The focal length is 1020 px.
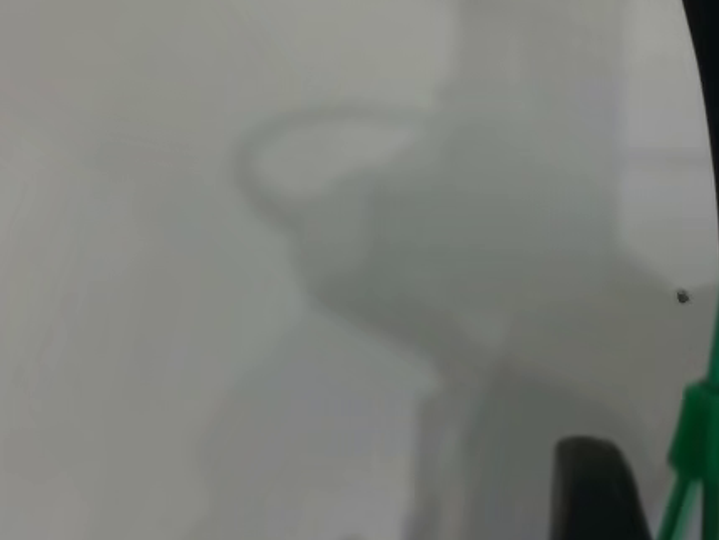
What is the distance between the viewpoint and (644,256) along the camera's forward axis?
1.164ft

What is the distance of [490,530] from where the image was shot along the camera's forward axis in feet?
1.061

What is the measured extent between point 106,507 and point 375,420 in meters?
0.087

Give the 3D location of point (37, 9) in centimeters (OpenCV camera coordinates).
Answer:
(-11.7, -9.5, 38.5)

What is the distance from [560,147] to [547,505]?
0.907ft

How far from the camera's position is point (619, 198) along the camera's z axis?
0.362m

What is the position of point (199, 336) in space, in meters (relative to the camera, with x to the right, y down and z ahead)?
(-0.053, 0.022, 0.343)

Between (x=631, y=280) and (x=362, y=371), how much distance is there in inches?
3.91

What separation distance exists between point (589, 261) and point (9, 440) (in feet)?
0.653

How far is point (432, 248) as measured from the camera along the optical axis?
1.160 feet

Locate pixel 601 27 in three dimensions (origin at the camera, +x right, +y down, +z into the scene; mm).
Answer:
(92, -93, 388)

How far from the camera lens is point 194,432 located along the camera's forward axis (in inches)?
13.08

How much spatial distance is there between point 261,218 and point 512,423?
11.1cm

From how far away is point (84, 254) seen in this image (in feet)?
1.153

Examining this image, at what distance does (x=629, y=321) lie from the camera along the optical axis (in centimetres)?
34.7

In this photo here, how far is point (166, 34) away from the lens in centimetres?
38.2

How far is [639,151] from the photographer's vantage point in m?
0.369
